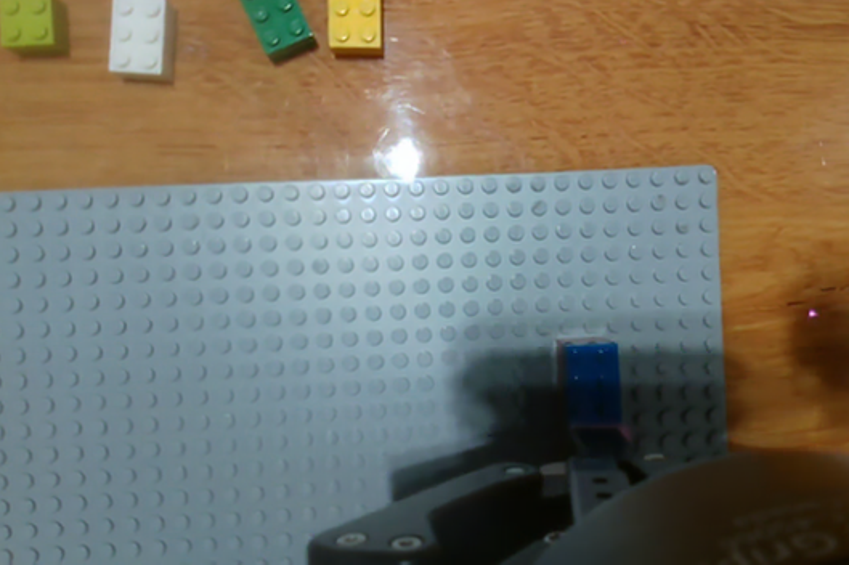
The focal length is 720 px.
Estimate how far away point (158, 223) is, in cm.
23.3
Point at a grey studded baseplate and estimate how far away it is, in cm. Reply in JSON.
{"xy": [235, 347], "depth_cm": 23.4}
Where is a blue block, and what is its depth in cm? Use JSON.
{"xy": [593, 358], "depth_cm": 20.4}
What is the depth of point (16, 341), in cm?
23.1
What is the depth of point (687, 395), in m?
0.24
